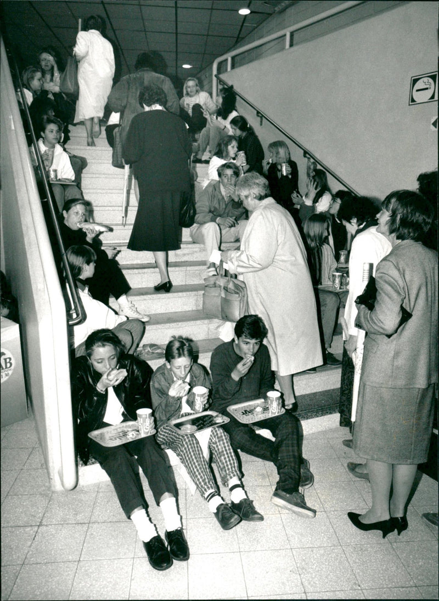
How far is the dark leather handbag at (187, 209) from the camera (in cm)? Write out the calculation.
Edge pixels: (192, 185), (188, 228)
True size ≈ 39.9 cm
Apparent size = √((192 - 188)² + (228 - 185)²) = 43 px
Focal length ≈ 400 px
Distance from the camera = focal length · true size / apparent size = 400 · 39.9 / 43 = 371.2 cm
